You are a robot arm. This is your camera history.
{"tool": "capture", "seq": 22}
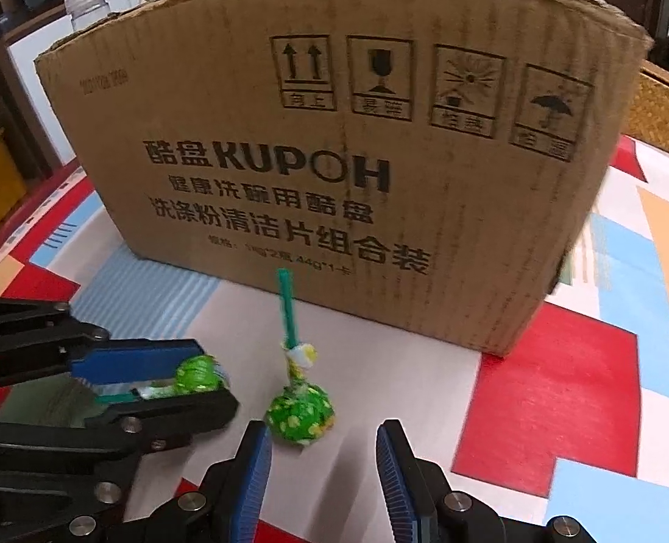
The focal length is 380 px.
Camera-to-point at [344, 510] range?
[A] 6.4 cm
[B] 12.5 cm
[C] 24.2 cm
B
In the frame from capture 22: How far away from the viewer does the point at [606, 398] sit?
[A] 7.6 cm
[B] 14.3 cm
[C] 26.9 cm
B
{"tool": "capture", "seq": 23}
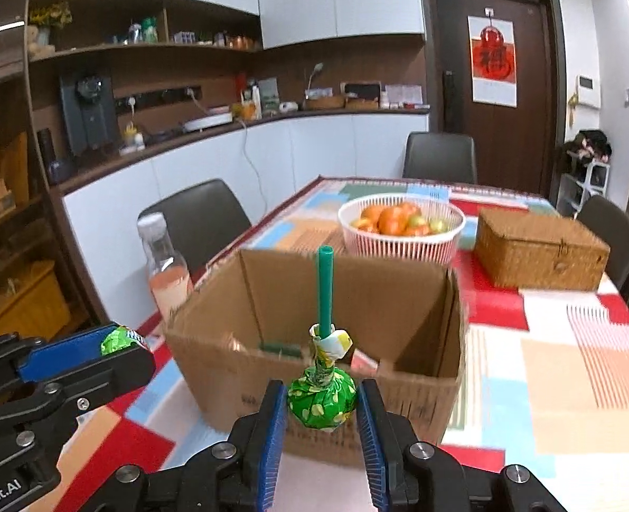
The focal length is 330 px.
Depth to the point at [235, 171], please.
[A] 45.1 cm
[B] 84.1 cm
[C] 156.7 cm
C
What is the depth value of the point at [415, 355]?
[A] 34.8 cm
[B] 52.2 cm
A
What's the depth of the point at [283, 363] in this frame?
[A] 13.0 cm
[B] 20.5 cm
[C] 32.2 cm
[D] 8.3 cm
B
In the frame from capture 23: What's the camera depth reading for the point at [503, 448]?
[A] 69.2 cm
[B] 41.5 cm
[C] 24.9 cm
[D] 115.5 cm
C
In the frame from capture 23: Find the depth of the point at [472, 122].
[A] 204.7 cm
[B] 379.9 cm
A
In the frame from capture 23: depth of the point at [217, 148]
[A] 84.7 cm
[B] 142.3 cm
B
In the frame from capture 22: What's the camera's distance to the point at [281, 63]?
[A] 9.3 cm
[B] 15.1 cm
A
